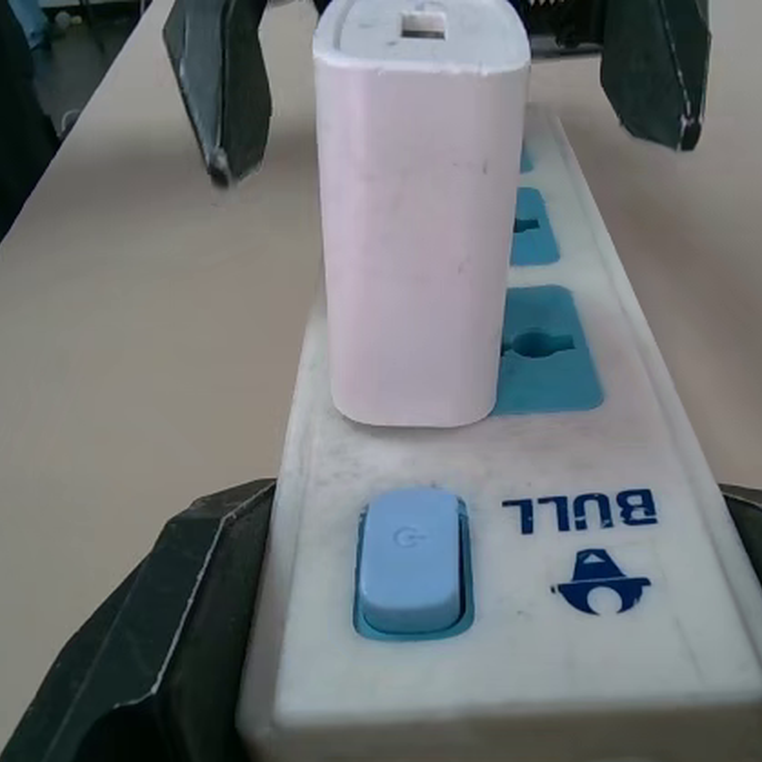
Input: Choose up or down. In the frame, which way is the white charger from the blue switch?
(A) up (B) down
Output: A
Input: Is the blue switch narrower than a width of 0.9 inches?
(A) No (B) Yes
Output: B
